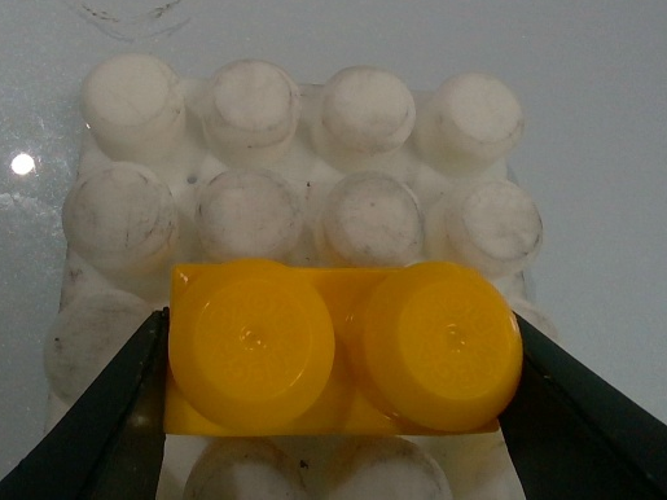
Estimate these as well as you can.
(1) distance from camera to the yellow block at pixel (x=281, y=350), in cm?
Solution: 7.6 centimetres.
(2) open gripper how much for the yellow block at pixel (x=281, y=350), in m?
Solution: 0.027 metres.
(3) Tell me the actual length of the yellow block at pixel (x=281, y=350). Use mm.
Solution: 55 millimetres.
